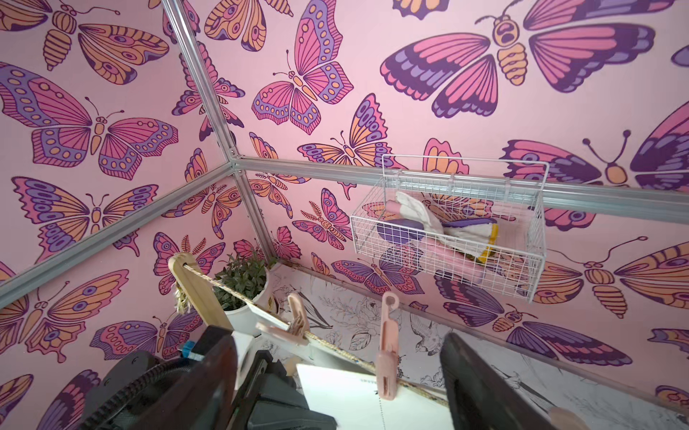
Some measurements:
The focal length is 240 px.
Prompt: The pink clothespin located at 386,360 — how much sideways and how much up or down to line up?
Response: 3.3 centimeters right and 7.5 centimeters down

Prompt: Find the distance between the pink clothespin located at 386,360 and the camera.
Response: around 16.9 centimeters

